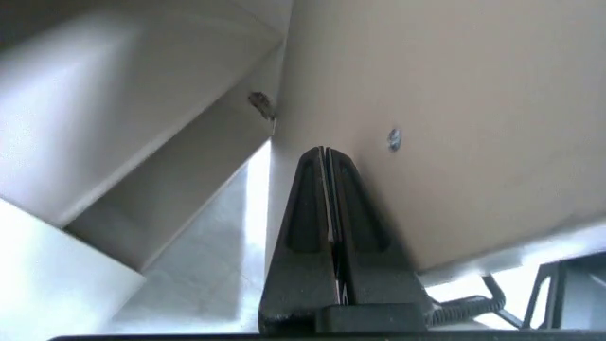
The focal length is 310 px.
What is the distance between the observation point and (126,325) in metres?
0.593

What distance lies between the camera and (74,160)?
0.329 m

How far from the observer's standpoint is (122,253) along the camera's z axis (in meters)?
0.562

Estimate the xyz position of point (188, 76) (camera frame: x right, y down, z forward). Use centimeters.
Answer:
(-15.6, -13.5, 42.3)

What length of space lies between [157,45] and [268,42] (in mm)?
170

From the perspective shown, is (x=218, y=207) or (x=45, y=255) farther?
(x=218, y=207)

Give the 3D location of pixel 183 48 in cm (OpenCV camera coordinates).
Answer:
(-17.0, -17.9, 43.7)

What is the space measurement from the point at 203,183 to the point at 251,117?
0.199 metres

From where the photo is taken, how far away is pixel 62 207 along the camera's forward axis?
31.2 cm

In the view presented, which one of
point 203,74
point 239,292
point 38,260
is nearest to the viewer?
point 38,260

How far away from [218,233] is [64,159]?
0.427 m

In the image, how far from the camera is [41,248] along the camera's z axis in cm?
31.2

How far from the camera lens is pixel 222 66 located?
0.452m

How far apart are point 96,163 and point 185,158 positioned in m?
0.344

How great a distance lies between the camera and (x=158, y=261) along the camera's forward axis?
0.654m

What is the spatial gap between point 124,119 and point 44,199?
0.119m

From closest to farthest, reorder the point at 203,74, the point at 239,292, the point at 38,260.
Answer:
the point at 38,260
the point at 203,74
the point at 239,292

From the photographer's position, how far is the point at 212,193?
26.54 inches

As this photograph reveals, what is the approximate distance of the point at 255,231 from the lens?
75.2 cm

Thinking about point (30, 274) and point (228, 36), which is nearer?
point (30, 274)

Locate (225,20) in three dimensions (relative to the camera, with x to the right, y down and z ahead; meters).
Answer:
(-0.122, -0.246, 0.489)

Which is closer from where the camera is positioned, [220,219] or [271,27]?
[271,27]

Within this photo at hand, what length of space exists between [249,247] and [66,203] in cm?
45.8
